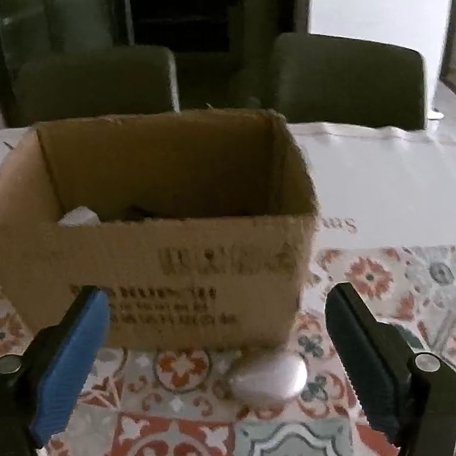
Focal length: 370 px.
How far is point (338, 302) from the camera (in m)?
0.103
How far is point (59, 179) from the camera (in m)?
0.353
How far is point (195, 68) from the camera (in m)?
1.617
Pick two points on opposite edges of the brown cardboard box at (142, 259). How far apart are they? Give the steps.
Real size: about 20.1 cm
Opposite edges: (141, 116), (144, 348)
Apparent size = sqrt((144 - 141)^2 + (348 - 116)^2) = 232 px
